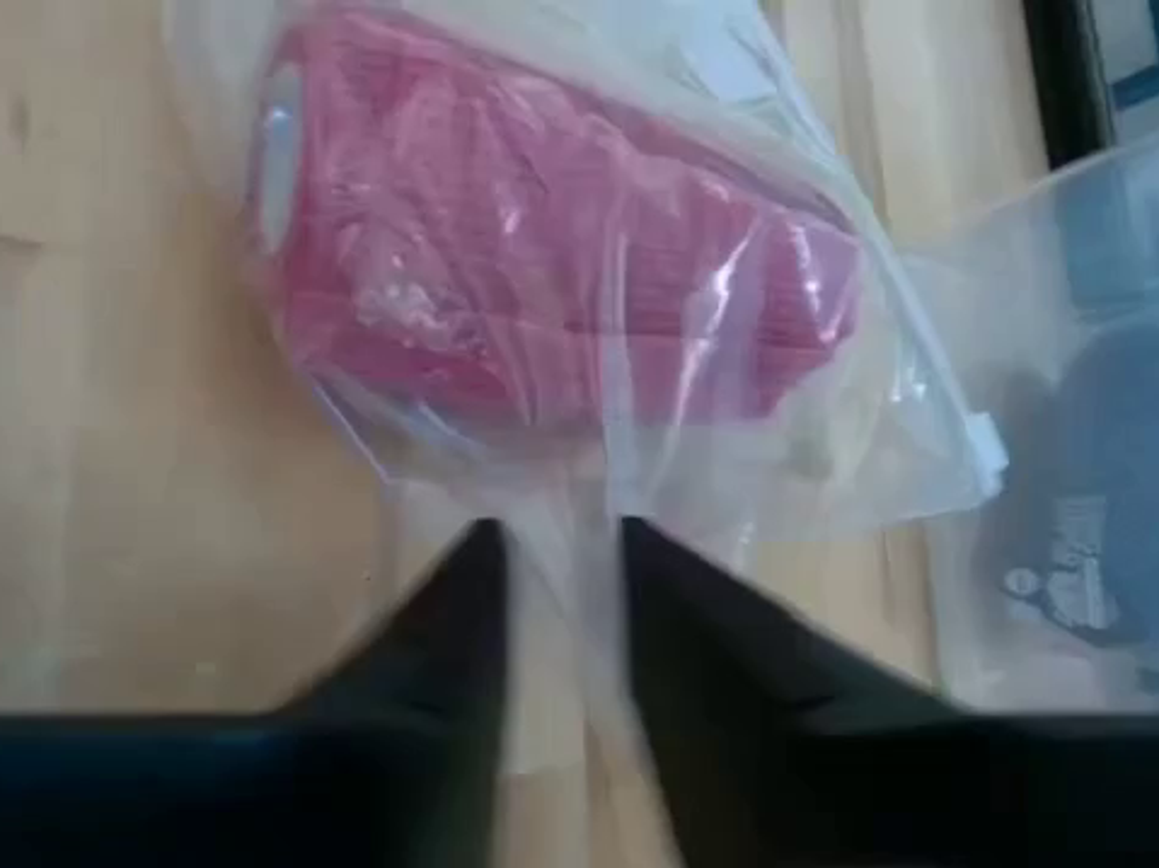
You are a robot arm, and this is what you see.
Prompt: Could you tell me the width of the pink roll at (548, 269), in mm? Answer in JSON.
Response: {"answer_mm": 51}

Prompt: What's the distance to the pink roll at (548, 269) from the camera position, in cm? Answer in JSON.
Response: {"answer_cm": 10.9}

